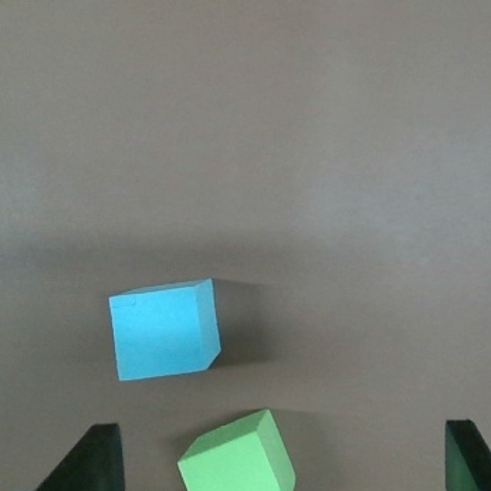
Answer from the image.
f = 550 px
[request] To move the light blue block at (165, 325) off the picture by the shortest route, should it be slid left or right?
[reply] Left
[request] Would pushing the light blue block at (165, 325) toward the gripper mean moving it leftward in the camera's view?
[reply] No
